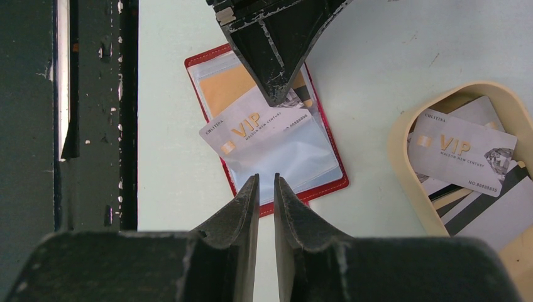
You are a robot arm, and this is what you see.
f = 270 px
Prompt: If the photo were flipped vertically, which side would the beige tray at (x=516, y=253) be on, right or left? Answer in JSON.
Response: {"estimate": "right"}

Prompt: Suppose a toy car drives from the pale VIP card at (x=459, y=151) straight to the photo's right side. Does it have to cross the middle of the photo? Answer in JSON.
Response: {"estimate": "no"}

